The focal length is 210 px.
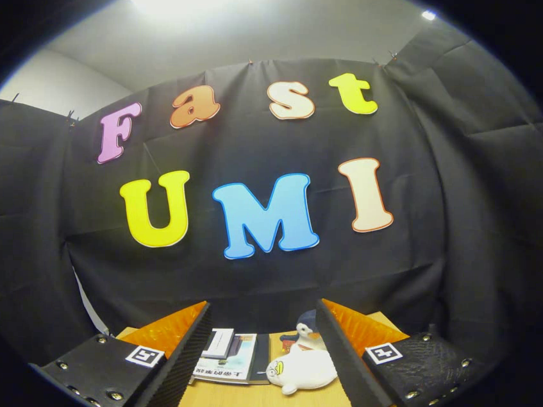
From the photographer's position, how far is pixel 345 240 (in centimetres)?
69.6

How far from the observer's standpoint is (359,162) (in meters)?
0.71

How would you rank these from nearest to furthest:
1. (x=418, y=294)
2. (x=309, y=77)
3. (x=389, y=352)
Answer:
(x=389, y=352) → (x=418, y=294) → (x=309, y=77)

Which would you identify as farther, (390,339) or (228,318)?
(228,318)

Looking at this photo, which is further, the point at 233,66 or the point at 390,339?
the point at 233,66

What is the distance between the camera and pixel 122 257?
713 mm

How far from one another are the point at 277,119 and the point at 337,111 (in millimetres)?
242

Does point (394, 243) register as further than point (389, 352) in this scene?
Yes

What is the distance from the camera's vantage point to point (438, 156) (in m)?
0.64

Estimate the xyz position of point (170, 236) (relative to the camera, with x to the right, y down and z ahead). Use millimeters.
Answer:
(-382, 137, 719)

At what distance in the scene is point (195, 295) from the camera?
696 mm

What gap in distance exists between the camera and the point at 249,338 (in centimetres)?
52.6

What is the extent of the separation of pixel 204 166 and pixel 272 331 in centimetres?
77.2

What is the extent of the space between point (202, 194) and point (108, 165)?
540 mm

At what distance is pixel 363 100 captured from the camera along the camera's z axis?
734 millimetres

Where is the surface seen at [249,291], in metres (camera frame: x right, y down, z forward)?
(-0.081, 0.365, 0.695)

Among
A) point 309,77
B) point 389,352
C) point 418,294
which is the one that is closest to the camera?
point 389,352

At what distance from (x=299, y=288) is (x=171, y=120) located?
93.2cm

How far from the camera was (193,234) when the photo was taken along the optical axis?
28.27 inches

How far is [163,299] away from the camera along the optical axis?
694 millimetres

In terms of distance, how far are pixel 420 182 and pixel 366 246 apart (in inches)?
14.88

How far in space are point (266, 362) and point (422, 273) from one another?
0.70 meters

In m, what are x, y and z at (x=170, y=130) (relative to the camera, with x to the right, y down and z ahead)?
(-0.413, -0.360, 0.760)
